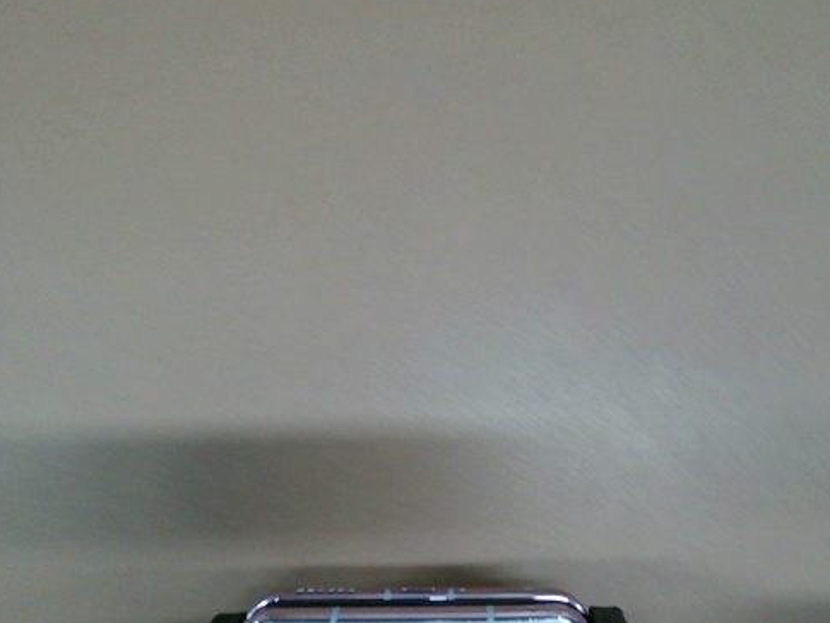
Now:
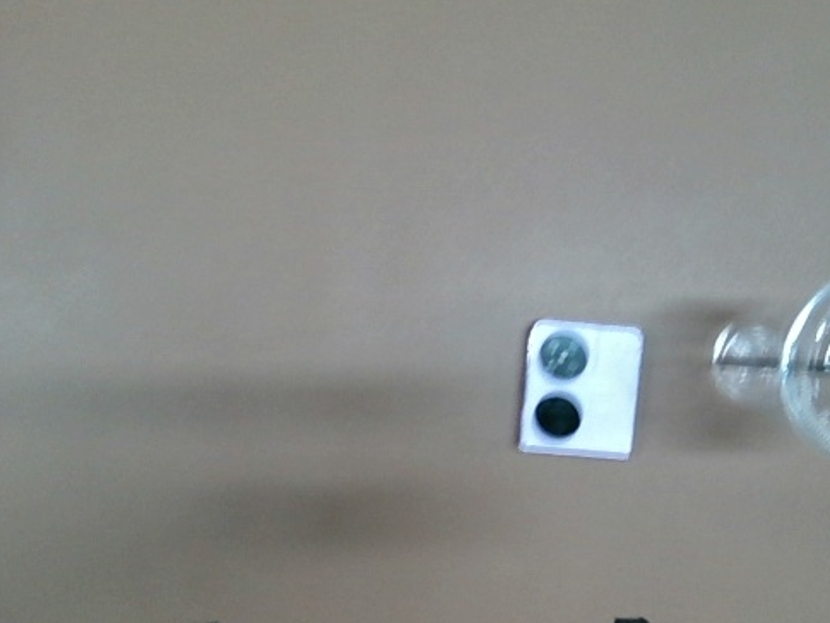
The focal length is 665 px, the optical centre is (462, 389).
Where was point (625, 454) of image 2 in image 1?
out of view
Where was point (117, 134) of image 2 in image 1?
out of view
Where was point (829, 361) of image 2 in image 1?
out of view
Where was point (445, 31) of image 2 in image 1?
[201, 40]
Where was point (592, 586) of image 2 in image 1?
out of view
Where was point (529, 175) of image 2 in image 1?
[387, 339]
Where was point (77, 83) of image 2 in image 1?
out of view
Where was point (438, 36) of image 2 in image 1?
[186, 51]
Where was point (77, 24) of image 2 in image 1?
out of view
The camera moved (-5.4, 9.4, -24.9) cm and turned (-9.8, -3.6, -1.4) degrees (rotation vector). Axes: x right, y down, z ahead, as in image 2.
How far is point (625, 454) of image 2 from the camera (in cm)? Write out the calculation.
Same point in image 1: out of view, so can't triangulate
Estimated depth ≈ 45.1 cm
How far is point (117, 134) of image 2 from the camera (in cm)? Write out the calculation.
Same point in image 1: out of view, so can't triangulate
Estimated depth ≈ 44.0 cm
